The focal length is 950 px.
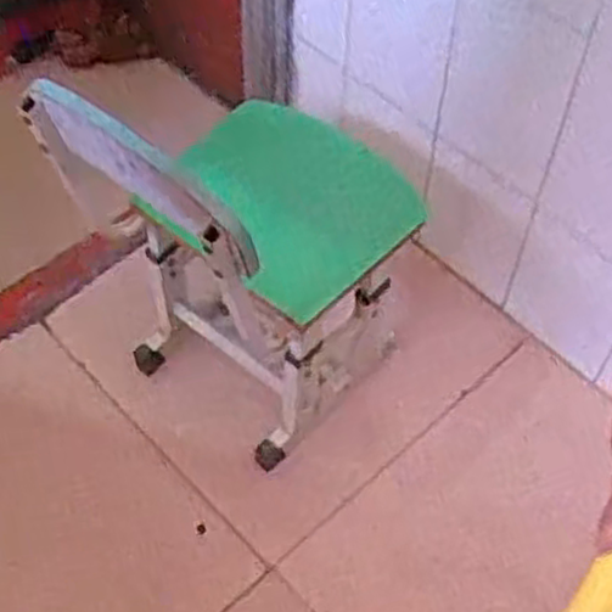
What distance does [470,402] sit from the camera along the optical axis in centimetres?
147.3

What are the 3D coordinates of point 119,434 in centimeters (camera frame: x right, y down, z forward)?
(-29.0, 20.2, 146.8)

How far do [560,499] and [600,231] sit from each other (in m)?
0.40

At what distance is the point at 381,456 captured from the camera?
4.870 feet

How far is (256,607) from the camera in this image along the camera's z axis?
1.32 meters

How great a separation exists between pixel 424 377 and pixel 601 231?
36.0cm

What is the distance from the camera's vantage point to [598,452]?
4.778 feet

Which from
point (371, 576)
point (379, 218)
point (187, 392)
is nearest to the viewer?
point (379, 218)

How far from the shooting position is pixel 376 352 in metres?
1.48

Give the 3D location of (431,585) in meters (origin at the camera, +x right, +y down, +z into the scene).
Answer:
(0.181, 0.404, 1.352)

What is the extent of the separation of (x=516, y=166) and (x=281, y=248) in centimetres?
40.7

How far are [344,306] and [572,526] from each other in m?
0.48

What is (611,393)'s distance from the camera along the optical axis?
4.909ft

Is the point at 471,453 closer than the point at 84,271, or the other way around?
the point at 471,453

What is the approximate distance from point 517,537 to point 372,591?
23.0 cm

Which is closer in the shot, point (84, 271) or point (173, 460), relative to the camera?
point (173, 460)

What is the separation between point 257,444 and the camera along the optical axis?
1.44 m

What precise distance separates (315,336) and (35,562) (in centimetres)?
56.3

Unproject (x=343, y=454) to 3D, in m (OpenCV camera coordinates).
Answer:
(0.059, 0.233, 1.476)

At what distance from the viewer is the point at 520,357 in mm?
1516

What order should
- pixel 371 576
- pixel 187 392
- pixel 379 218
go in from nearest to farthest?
pixel 379 218, pixel 371 576, pixel 187 392

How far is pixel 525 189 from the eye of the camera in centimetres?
138.1

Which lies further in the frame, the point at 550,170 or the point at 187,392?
the point at 187,392
